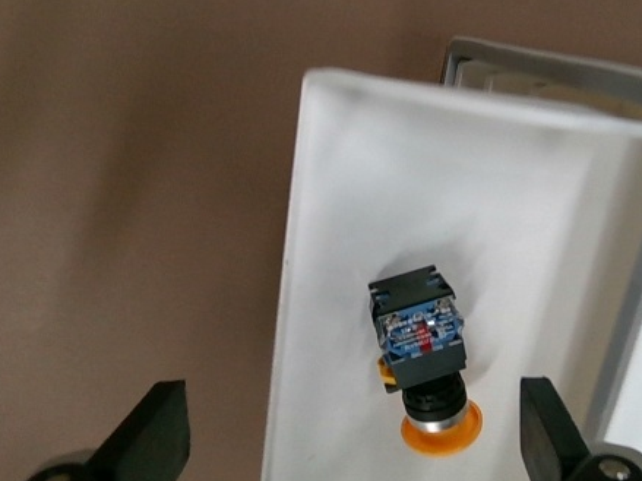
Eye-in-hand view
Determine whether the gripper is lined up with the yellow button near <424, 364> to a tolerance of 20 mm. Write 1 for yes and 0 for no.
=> 0
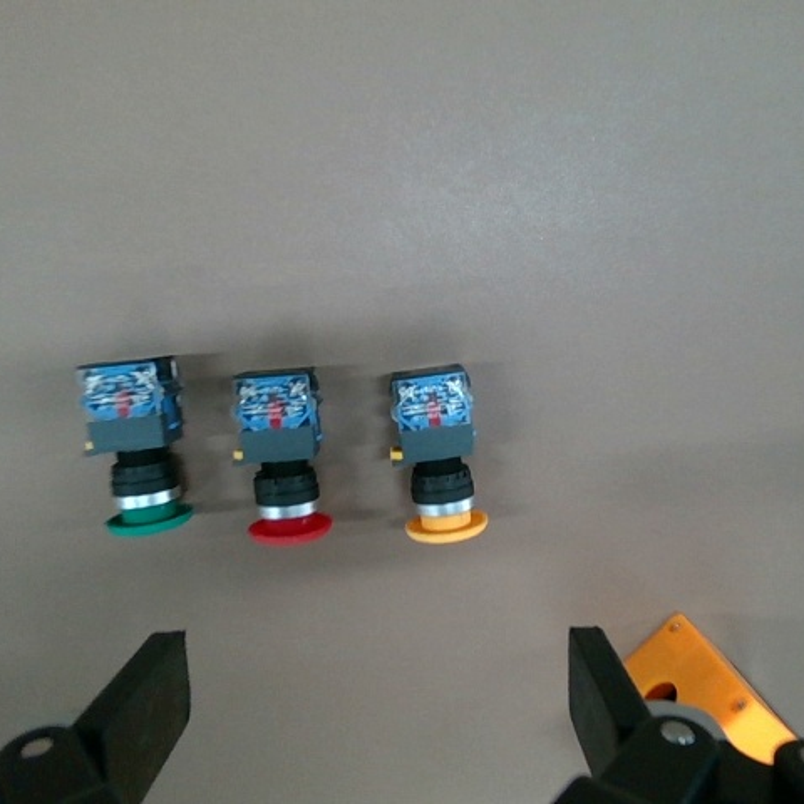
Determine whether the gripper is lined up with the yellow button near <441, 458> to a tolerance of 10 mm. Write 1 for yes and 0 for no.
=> 0
